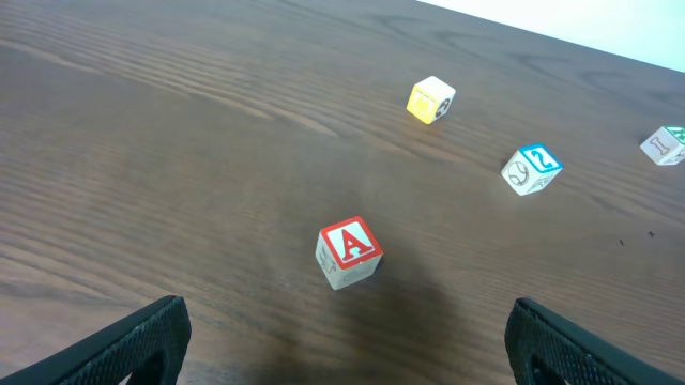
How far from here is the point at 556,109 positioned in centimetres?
40.4

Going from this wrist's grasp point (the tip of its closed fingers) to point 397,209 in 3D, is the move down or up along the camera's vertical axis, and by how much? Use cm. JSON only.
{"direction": "up", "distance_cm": 2.1}

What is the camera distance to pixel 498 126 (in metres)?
0.361

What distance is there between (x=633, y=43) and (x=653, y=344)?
511 mm

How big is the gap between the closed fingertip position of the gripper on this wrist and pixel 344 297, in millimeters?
128

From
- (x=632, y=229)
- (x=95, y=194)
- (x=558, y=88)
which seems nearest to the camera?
(x=95, y=194)

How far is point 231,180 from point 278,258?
0.244 ft

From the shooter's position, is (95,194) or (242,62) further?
(242,62)

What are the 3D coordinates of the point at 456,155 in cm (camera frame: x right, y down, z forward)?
(10.3, -3.5, 32.2)

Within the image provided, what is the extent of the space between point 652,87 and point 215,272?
0.616 m

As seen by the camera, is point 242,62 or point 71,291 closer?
point 71,291

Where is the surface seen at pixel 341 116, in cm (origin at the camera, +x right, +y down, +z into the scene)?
(-0.3, -7.3, 32.9)

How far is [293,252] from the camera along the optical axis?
0.762ft

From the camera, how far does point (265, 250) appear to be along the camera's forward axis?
0.754 feet

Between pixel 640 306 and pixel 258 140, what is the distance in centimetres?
31.9

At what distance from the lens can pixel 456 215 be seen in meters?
0.277

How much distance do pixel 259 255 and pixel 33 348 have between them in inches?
4.76

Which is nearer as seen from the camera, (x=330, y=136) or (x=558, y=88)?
(x=330, y=136)

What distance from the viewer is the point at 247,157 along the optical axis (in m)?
0.277

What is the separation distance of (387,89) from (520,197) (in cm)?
17.0

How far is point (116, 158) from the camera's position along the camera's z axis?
25.5cm

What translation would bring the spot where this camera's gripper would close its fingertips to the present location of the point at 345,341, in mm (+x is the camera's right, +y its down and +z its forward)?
(1, 53, 107)

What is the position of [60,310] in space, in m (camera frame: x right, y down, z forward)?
(-0.155, 0.064, 0.187)

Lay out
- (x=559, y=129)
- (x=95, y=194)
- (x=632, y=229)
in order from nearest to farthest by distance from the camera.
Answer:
(x=95, y=194)
(x=632, y=229)
(x=559, y=129)

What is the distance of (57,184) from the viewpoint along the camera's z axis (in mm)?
234

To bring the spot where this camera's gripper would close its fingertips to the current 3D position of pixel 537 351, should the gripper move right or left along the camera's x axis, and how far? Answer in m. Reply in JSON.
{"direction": "right", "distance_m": 0.046}

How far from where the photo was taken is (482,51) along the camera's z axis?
462 mm
